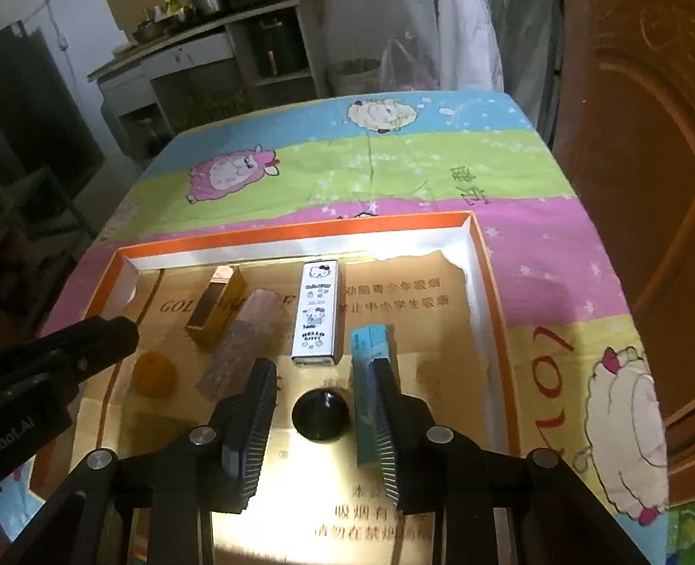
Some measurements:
From where this photo was taken, how far away is the point at column 39, row 146 in centimetres?
about 167.7 cm

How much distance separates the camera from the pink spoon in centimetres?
no pink spoon visible

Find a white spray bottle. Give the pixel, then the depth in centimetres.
can't see any white spray bottle

